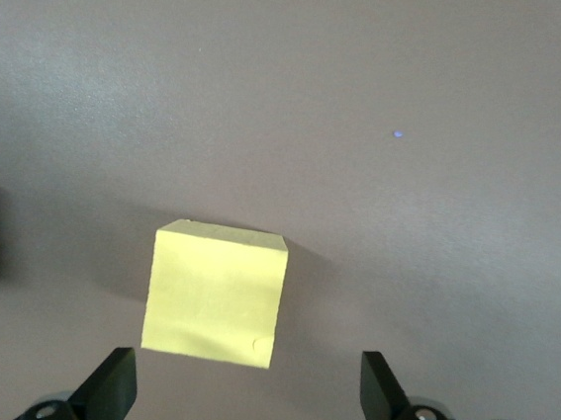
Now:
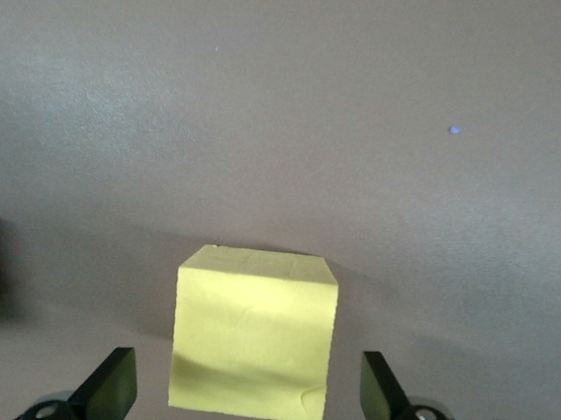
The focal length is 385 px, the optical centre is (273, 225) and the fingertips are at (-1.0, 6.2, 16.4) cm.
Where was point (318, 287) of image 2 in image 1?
[271, 252]
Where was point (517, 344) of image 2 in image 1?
[441, 318]
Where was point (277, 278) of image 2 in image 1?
[238, 243]
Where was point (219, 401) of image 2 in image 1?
[184, 345]
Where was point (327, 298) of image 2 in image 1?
[279, 262]
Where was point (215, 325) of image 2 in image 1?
[184, 281]
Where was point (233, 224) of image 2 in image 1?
[206, 203]
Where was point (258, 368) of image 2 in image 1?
[219, 318]
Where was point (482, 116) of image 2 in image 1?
[420, 123]
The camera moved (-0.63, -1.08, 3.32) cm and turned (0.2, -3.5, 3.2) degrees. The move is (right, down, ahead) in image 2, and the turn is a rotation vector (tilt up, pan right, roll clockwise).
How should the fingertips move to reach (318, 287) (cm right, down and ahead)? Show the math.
Same point in image 1: (271, 252)
Lens distortion: small
With the camera's turn undone = (271, 252) rotated by (-0.2, 3.5, -3.2) degrees = (296, 253)
Parallax in y = 253 - 287 = -34 px
Pixels from centre = 253 - 225 = 28 px
Depth = (focal length * move down - pixels from centre * move ahead) / parallax = (385 * (-1.08) - 28 * 3.32) / (-34) = (-415.8 - 92.96) / (-34) = -508.76 / (-34) = 15.0 cm
Right of the camera = (x - centre x) * depth / focal length = (318 - 273) * 15.0 / 385 = 1.8 cm
Down from the camera = (y - centre y) * depth / focal length = (287 - 225) * 15.0 / 385 = 2.4 cm
From the fingertips = (right, down, depth) - fingertips = (1.8, 2.4, 15.0) - (-1.0, 6.2, 16.4) = (2.8, -3.8, -1.4) cm
Between the fingers? no
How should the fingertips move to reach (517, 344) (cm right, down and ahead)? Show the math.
Same point in image 1: (441, 318)
Lens distortion: small
With the camera's turn undone = (441, 318) rotated by (-0.2, 3.5, -3.2) degrees = (475, 312)
Parallax in x = 475 - 517 = -42 px
Pixels from centre = 475 - 273 = 202 px
Depth = (focal length * move right - pixels from centre * move ahead) / parallax = (385 * (-0.63) - 202 * 3.32) / (-42) = (-242.55 - 670.64) / (-42) = -913.19 / (-42) = 21.7 cm
Right of the camera ≈ 13.9 cm
Down from the camera ≈ 6.8 cm
From the fingertips = (right, down, depth) - fingertips = (13.9, 6.8, 21.7) - (-1.0, 6.2, 16.4) = (14.9, 0.6, 5.3) cm
Between the fingers? no
